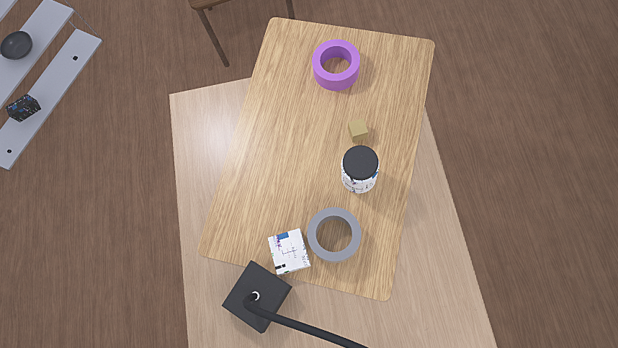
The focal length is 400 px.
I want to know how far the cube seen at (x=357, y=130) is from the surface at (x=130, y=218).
1.391 m
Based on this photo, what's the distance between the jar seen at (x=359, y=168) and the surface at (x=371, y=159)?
0.031 m
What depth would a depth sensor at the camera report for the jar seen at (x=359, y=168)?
0.813 m
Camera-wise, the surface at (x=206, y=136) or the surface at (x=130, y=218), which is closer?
the surface at (x=206, y=136)
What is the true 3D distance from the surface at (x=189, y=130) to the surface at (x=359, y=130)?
0.418 m
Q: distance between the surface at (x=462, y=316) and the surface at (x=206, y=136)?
0.698 m
